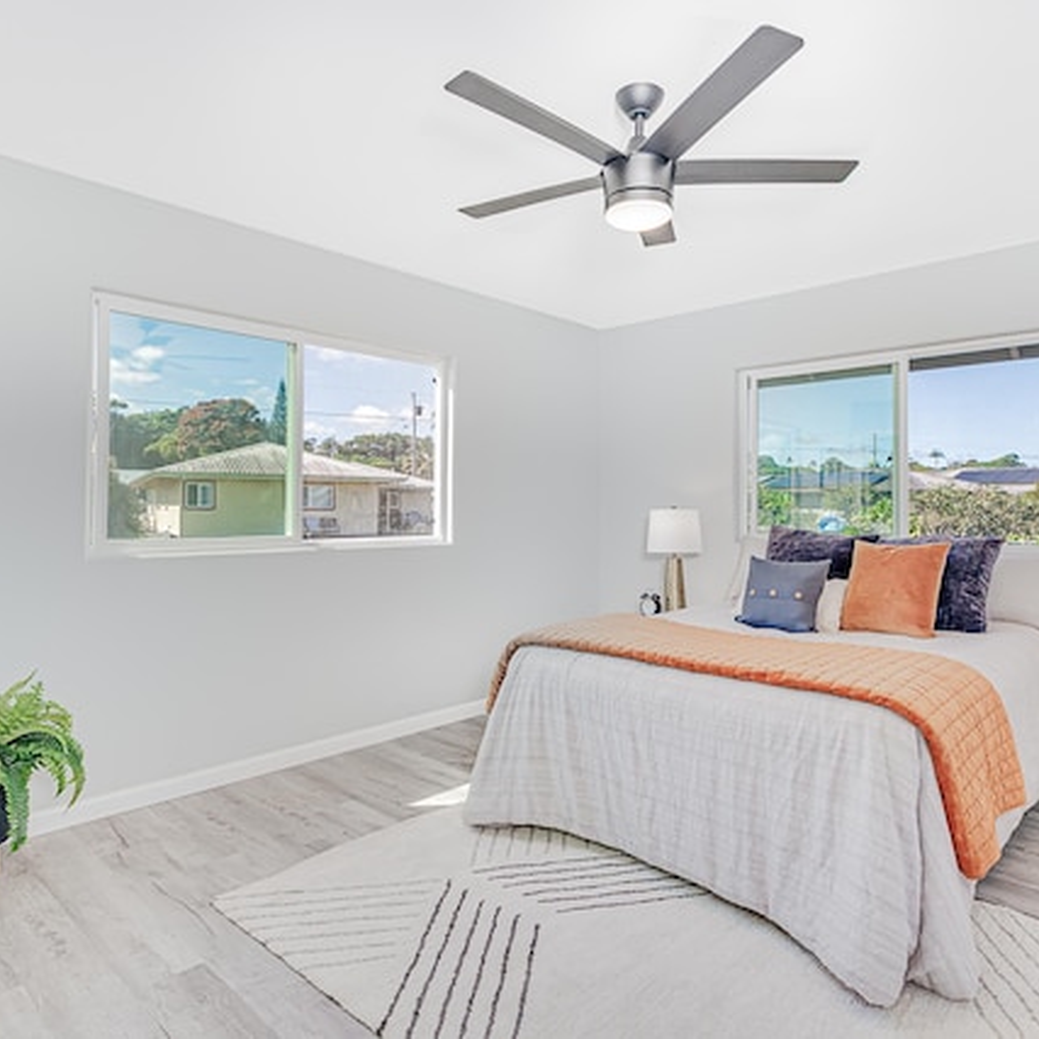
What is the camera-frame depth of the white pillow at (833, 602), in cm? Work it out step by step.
Opposite edges: (835, 579), (826, 633)
True span parallel to the image plane ≈ 23.0 cm
Apparent span = √((835 − 826)² + (633 − 579)²) = 55 px
Focal length ≈ 760 px
Depth = focal length × true span ÷ apparent span = 760 × 23.0 ÷ 55 = 317.8 cm
